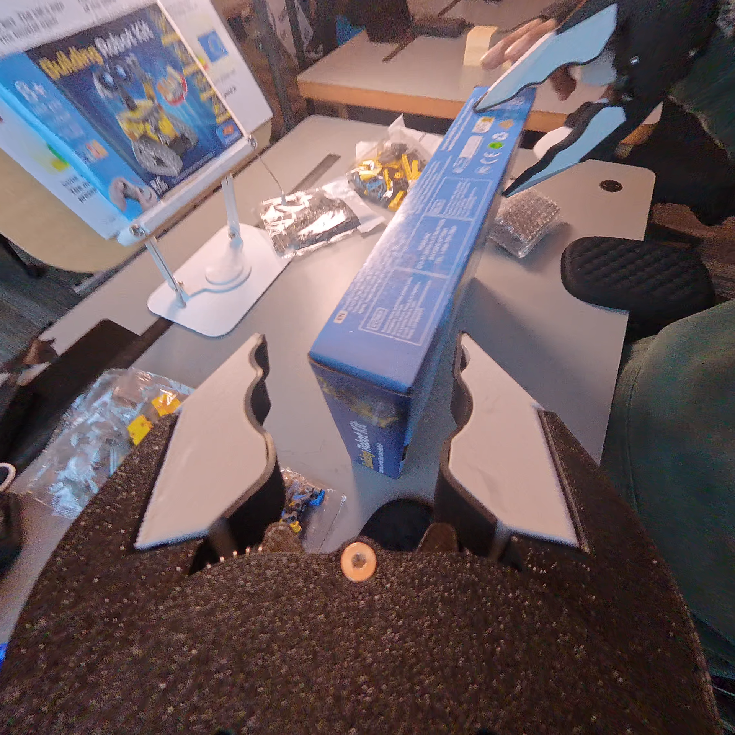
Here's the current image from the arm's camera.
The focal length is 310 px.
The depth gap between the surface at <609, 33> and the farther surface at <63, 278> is 137.8 centimeters.
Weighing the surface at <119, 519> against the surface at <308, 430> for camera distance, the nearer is the surface at <119, 519>.
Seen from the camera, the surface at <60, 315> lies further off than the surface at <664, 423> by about 116.9 centimeters.
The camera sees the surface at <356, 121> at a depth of 75.4 centimeters.
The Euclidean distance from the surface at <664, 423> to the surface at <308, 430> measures 36.2 centimeters.
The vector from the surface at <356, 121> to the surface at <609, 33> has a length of 66.6 centimeters.
